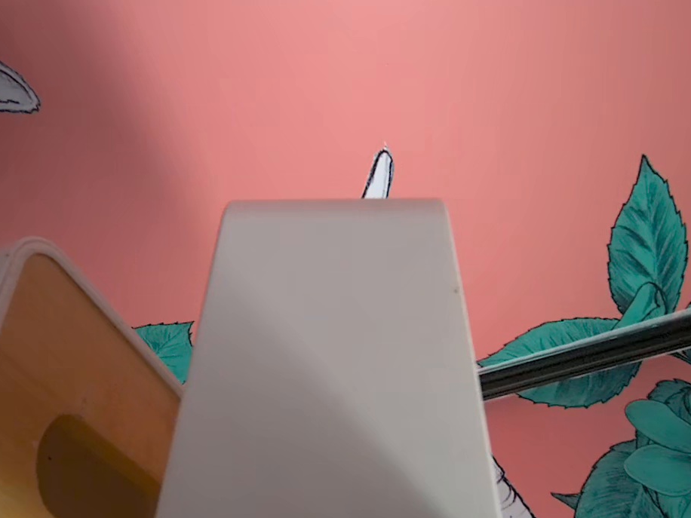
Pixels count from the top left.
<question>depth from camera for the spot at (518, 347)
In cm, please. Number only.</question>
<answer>77.1</answer>
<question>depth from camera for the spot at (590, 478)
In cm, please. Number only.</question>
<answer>68.7</answer>
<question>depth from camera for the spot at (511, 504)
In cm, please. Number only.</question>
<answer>69.1</answer>
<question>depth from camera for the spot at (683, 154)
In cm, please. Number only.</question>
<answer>59.2</answer>
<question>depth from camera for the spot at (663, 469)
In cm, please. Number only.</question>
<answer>67.3</answer>
